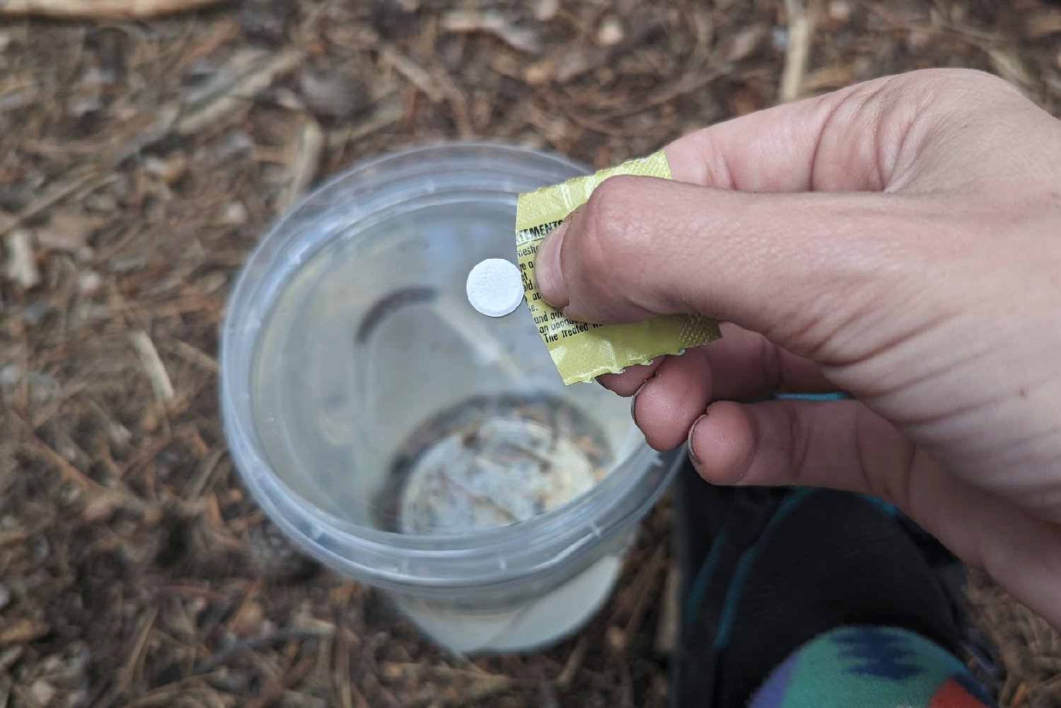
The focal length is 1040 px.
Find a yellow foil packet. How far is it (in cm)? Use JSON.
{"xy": [581, 335], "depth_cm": 21.4}
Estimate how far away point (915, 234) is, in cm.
17.9
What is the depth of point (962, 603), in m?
0.32
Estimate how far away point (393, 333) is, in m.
0.31
